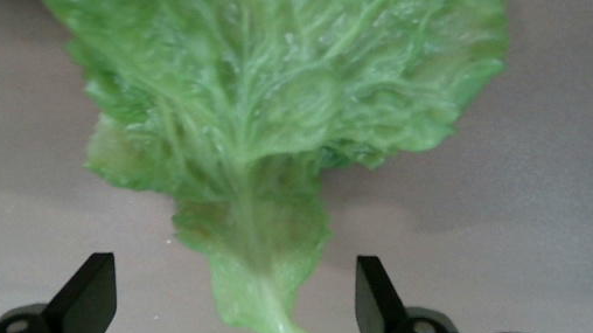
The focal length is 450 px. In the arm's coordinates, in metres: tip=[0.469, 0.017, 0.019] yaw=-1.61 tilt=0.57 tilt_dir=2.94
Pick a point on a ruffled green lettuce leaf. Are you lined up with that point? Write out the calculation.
Ruffled green lettuce leaf: at (266, 46)
Where the gripper would land: (239, 269)
Offset right in the picture ≈ 0.010 m
Offset up in the picture ≈ 0.090 m
Picture right, in the arm's axes = (cos(yaw), sin(yaw)) = (cos(-1.61), sin(-1.61)) = (-0.039, -0.999)
Picture up, in the arm's axes = (-sin(yaw), cos(yaw)) = (0.999, -0.039)
Move = offset right * picture right + offset up * picture up = 0.010 * (-0.039, -0.999) + 0.090 * (0.999, -0.039) = (0.090, -0.013) m
New position = tip + move = (0.469, 0.017) + (0.090, -0.013) = (0.559, 0.004) m
Distance to move = sqrt(0.090^2 + (-0.013)^2) = 0.091 m
Lined up (within 0.02 m)? 0.091 >= 0.02, so no
